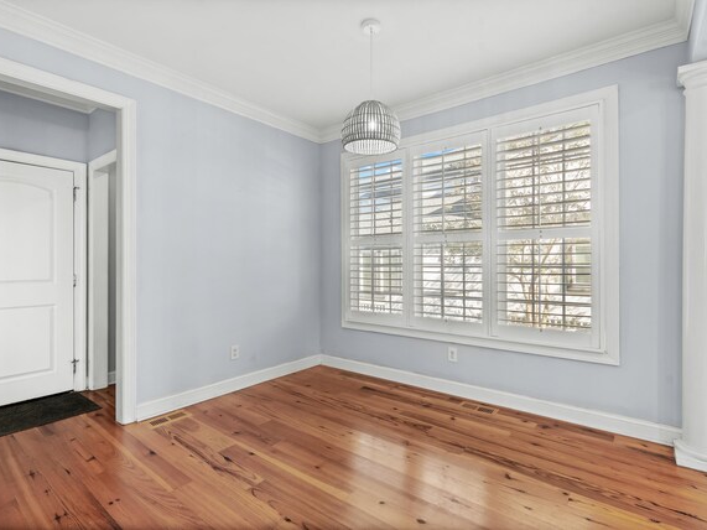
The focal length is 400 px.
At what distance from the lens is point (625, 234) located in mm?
2655

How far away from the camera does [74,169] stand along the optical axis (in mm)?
3766

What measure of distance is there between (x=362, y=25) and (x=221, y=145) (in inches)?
67.3

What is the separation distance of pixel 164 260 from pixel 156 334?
0.59 metres

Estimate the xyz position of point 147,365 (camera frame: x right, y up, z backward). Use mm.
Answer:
(-1584, -779, -3079)

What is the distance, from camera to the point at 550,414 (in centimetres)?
296

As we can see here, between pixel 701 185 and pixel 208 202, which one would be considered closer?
pixel 701 185

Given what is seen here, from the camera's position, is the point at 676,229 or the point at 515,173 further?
the point at 515,173

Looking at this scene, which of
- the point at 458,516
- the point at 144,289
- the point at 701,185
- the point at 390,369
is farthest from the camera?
the point at 390,369

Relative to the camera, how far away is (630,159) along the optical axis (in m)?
2.63

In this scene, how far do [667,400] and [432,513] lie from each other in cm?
179

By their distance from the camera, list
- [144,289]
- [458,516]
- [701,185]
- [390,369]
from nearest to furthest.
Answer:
1. [458,516]
2. [701,185]
3. [144,289]
4. [390,369]

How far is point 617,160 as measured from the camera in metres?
2.67

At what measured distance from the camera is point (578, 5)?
7.60 feet

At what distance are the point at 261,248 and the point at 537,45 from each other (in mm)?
2871

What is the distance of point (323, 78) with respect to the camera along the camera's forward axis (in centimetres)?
325

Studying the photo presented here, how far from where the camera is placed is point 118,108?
9.56ft

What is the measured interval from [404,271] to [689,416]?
229 centimetres

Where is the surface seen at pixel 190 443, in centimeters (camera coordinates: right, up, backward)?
(-108, -118, -263)

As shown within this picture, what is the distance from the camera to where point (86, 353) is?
3835 mm

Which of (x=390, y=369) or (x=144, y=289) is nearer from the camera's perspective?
(x=144, y=289)

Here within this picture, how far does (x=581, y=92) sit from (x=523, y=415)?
2.44 m

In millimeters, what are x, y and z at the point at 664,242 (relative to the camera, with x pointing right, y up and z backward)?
(2011, 148, -2523)
